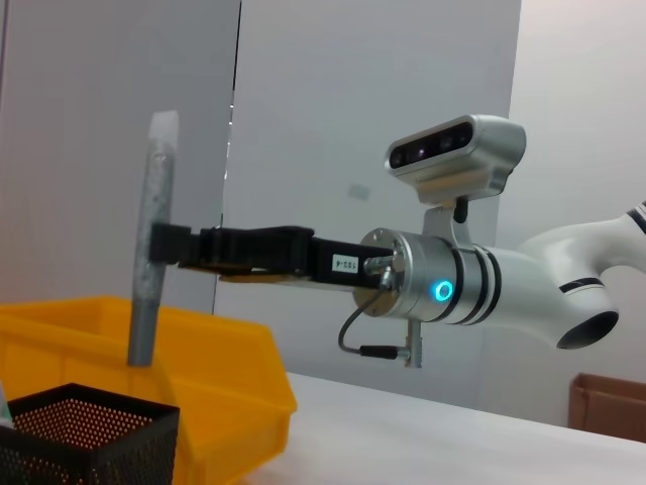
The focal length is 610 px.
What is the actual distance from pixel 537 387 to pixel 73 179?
2.38 meters

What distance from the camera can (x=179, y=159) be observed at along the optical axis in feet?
2.57

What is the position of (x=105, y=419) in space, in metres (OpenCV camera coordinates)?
(-0.113, 0.094, 0.334)

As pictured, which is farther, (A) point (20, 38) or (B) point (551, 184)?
(B) point (551, 184)

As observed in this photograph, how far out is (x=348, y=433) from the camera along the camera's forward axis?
62.5 cm

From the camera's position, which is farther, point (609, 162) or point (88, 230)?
point (609, 162)

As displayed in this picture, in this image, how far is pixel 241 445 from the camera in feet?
1.43

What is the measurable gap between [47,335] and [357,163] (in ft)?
1.80

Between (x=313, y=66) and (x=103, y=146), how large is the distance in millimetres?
361

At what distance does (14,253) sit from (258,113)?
44.1cm

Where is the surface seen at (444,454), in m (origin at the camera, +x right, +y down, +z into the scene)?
(0.123, 0.200, 0.595)

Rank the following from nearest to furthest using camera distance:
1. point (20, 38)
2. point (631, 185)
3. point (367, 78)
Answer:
point (20, 38)
point (367, 78)
point (631, 185)

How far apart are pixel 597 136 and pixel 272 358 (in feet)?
7.87

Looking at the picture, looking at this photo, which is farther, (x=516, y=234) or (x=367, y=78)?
(x=516, y=234)

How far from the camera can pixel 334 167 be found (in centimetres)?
89.6

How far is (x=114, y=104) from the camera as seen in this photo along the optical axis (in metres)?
0.65

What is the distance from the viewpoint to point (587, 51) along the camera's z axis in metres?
2.54

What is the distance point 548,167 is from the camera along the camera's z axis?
254.8cm

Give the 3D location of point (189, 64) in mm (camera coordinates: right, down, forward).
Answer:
(-161, -230, 782)

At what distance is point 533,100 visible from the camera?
2.56 m

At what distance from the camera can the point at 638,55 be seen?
2519 millimetres

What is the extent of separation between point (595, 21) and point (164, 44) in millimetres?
2349

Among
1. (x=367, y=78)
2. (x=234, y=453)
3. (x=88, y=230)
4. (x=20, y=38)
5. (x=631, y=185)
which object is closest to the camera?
(x=234, y=453)
